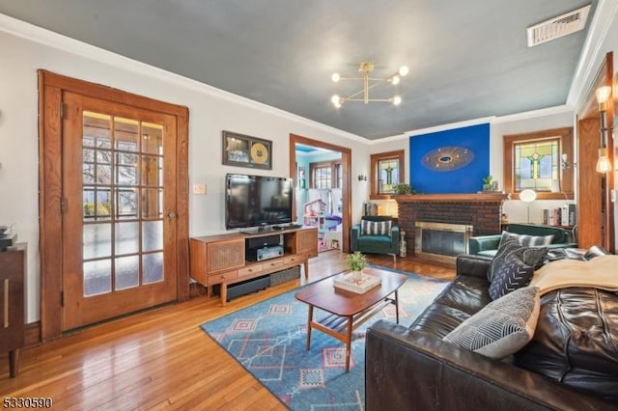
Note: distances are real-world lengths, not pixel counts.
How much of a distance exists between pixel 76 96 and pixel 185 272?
6.23 feet

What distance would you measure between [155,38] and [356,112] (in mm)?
2694

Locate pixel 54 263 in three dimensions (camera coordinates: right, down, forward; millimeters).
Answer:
(-2085, 479, 2180)

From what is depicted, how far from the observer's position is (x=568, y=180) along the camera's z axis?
381cm

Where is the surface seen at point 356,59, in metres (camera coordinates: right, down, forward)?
(0.44, -1.35, 2.45)

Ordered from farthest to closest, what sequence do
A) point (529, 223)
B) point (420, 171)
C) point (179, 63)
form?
point (420, 171) → point (529, 223) → point (179, 63)

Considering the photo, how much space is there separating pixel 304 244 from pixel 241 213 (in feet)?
3.31

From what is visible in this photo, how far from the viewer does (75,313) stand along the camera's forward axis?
228cm

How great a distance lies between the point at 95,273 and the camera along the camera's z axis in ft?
7.86

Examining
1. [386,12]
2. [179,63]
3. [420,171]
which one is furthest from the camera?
[420,171]

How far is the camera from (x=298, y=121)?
4270 mm

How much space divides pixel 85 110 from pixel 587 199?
5.44 metres

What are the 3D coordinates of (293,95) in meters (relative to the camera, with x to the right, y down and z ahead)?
(-0.20, -1.38, 3.35)

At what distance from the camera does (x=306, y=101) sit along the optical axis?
3.54 m

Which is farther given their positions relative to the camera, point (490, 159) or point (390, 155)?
point (390, 155)

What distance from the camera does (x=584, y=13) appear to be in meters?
1.86

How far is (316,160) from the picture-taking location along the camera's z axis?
292 inches

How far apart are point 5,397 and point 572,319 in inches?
110

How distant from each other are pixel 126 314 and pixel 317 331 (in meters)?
1.84

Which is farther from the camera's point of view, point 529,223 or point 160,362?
point 529,223

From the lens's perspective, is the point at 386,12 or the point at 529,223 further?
the point at 529,223

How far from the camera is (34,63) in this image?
82.2 inches

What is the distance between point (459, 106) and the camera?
378cm
